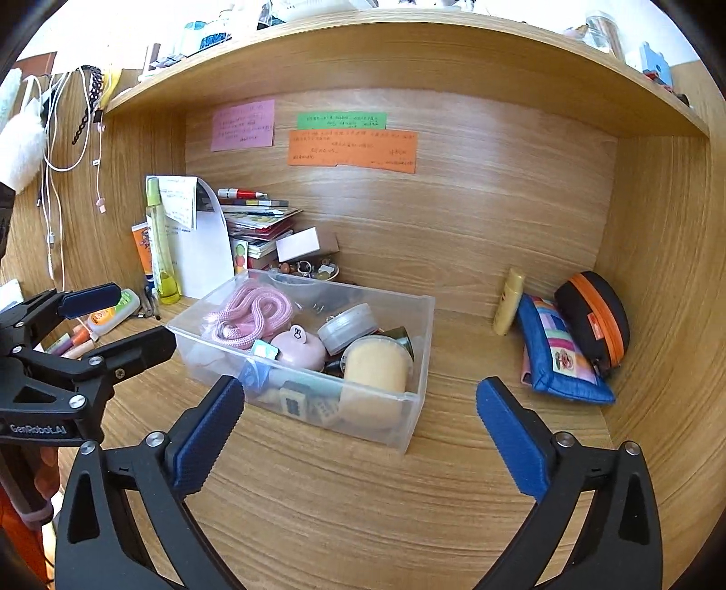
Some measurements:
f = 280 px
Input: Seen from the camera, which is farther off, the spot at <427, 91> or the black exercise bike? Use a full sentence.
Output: I don't see the black exercise bike anywhere in the frame.
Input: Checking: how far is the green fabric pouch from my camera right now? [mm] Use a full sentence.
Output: This image doesn't seem to have a green fabric pouch in it.
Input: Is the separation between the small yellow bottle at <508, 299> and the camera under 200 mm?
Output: no
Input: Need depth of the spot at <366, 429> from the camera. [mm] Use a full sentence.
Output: The camera is separated from the spot at <366, 429> by 221 mm.
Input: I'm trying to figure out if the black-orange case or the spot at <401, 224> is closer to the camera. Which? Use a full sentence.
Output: Checking the black-orange case against the spot at <401, 224>, the one with less depth is the black-orange case.
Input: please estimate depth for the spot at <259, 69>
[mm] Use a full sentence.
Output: The spot at <259, 69> is at a depth of 252 mm.
